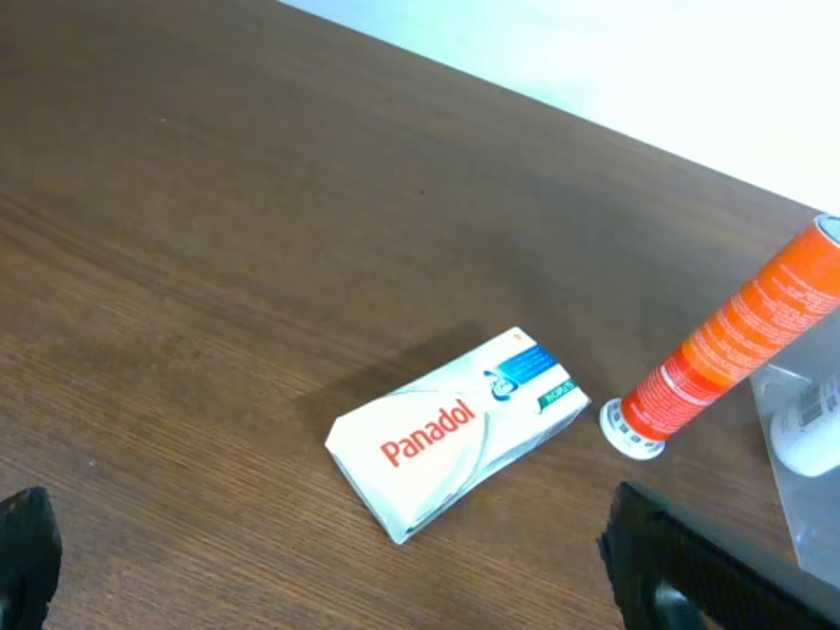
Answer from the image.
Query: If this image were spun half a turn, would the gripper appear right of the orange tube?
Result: yes
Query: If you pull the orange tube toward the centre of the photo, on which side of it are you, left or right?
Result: left
